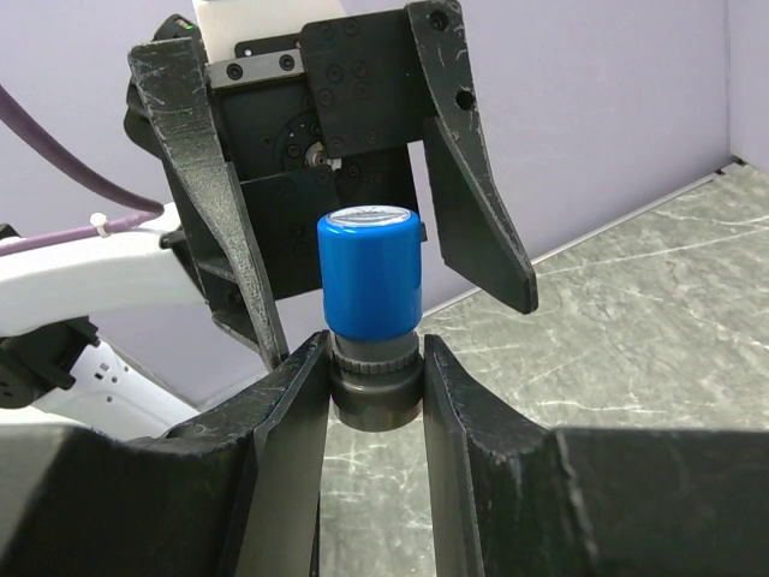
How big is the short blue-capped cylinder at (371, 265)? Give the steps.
True size: about 3.7 cm
Endpoints: (367, 205), (377, 341)
Size in the image = sqrt((377 - 367)^2 + (341 - 205)^2) = 136 px
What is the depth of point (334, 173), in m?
0.189
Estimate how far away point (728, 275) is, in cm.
54.9
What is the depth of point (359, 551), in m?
0.536
